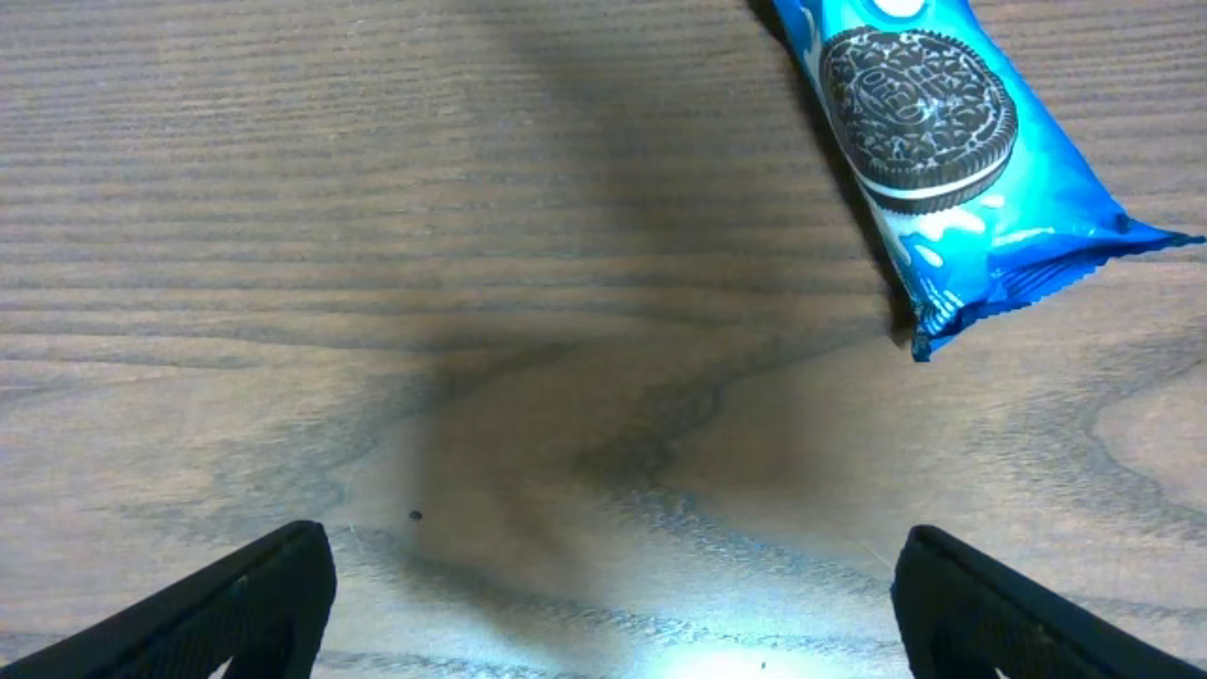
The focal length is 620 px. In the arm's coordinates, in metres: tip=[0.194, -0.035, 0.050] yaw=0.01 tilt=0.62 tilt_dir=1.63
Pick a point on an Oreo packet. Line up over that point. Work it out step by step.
Oreo packet: at (1004, 219)
Spot straight below the gripper: (613, 512)
Error right in the picture: about 0.083 m
Error up in the picture: about 0.065 m
Picture right, in the arm's axes = (cos(yaw), sin(yaw)) = (cos(0.01), sin(0.01)) = (1.000, 0.010)
Picture up, in the arm's axes = (-sin(yaw), cos(yaw)) = (-0.010, 1.000)
Move = error right * picture right + error up * picture up = 0.083 * (1.000, 0.010) + 0.065 * (-0.010, 1.000) = (0.082, 0.066) m
Goal = tip + move = (0.194, -0.035) + (0.082, 0.066) = (0.276, 0.031) m
Length of the move = sqrt(0.082^2 + 0.066^2) = 0.105 m
Lined up already (within 0.02 m)? 0.105 >= 0.02, so no
